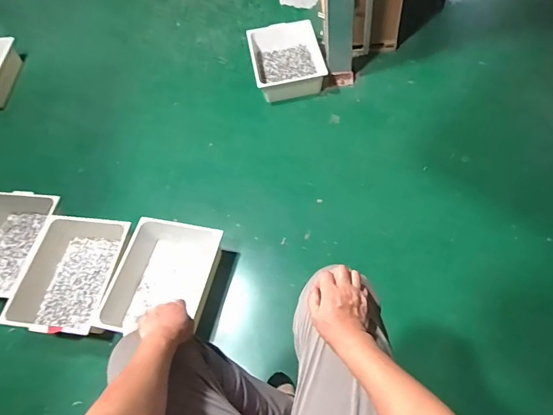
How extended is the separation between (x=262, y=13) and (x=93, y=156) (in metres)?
1.180

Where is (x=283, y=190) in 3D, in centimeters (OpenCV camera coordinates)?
(2.6, -6.4, 143.7)

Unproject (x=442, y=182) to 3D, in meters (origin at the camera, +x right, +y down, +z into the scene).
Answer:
(0.599, -0.091, 1.365)

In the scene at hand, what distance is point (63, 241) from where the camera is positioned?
4.471 ft

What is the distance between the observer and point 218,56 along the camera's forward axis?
1.909 m

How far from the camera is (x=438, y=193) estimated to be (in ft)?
4.427

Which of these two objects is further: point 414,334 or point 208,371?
point 414,334

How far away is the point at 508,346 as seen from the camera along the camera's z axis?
115.0 cm

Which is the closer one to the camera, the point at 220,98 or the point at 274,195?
the point at 274,195

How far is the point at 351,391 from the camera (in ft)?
1.766

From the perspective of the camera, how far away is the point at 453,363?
120.8 cm

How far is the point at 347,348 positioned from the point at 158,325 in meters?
0.301

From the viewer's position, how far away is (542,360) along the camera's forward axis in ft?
3.546

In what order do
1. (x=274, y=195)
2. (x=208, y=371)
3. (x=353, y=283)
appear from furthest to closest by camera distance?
1. (x=274, y=195)
2. (x=208, y=371)
3. (x=353, y=283)

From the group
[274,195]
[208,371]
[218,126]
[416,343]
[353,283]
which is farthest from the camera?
[218,126]

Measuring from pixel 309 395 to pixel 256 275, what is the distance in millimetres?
759

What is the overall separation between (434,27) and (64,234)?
178.1cm

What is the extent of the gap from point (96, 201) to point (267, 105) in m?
0.771

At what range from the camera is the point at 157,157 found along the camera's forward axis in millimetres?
1572

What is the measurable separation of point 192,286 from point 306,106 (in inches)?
33.73

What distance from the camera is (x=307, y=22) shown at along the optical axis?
1.753 m

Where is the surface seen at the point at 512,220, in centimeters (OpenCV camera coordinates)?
(78.9, 4.5, 125.3)
